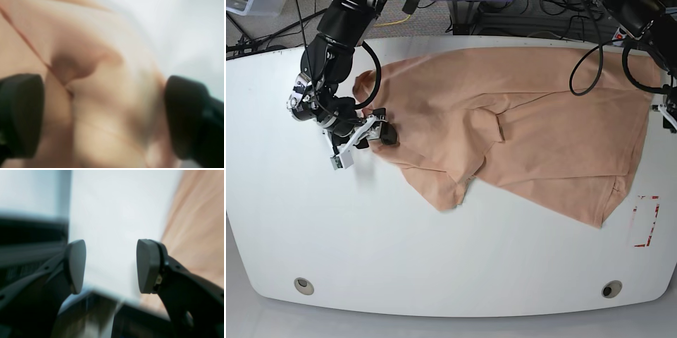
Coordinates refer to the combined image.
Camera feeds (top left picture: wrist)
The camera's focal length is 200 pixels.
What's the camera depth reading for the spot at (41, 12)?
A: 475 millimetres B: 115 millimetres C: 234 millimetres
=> B
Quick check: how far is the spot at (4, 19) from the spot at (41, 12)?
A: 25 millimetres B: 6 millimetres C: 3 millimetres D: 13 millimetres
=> A
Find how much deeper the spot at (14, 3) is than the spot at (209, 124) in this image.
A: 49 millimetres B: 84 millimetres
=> A
